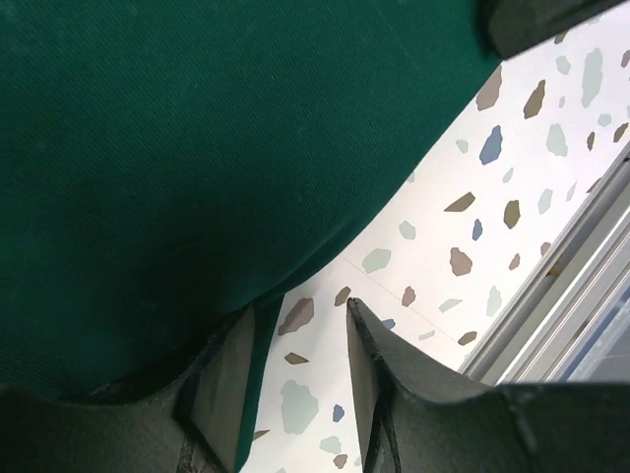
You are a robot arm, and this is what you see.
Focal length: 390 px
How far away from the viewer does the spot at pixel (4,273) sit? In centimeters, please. Roughly 11.4 cm from the viewpoint.
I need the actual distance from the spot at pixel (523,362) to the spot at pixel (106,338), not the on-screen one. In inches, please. I'd say 9.7 in.
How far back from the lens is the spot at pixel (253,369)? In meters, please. It's roughly 0.163 m from the lens.
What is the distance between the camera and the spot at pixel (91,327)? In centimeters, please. The depth is 13.0 cm.
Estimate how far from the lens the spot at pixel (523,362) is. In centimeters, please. It's 25.3 cm away.
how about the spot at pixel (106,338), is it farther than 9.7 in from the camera Nope
